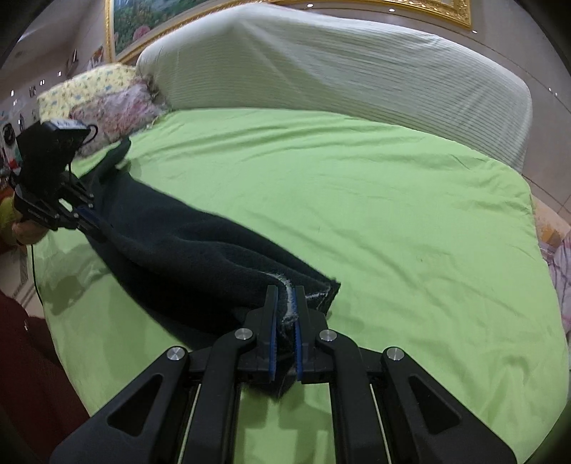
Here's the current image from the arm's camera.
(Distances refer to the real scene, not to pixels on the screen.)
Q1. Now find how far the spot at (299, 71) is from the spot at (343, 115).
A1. about 6.4 inches

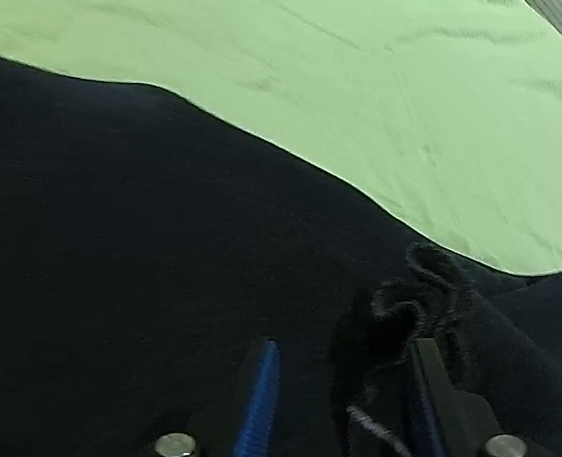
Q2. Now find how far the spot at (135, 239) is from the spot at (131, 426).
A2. about 2.1 inches

